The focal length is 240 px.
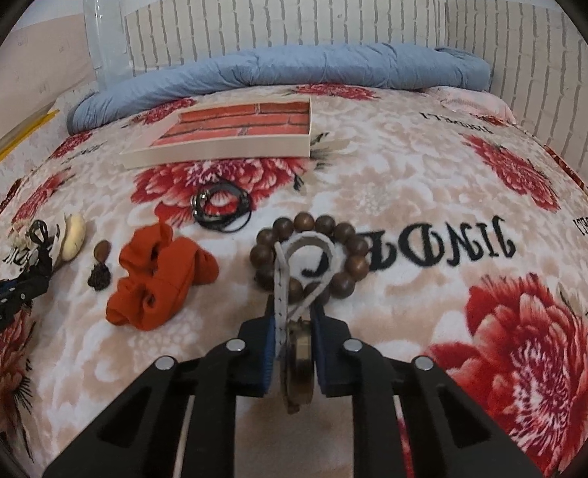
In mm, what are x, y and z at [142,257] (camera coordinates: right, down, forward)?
(-109, 13, 145)

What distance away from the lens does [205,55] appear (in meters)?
0.907

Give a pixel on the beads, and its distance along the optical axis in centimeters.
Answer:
[311,252], 19.5 centimeters

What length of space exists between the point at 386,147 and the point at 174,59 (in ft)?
4.254

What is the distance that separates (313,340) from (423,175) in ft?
0.901

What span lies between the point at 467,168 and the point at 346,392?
1.275ft

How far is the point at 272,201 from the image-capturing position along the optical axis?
25.1cm

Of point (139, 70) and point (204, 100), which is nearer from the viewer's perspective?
point (204, 100)

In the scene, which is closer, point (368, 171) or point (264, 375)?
point (264, 375)

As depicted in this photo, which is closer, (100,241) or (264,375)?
(264,375)

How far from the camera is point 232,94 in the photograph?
66.0 centimetres

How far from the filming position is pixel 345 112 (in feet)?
1.450

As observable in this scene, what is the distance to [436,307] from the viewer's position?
0.482 ft

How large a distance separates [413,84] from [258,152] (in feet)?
2.585

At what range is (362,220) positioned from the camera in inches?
8.77

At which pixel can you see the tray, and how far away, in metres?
(223, 151), 0.308 metres

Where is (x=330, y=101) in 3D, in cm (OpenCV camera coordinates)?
(8.6, -32.8, 48.8)

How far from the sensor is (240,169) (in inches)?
11.80

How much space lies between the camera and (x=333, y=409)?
106 millimetres

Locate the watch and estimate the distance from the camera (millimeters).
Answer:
(298,355), 86 millimeters
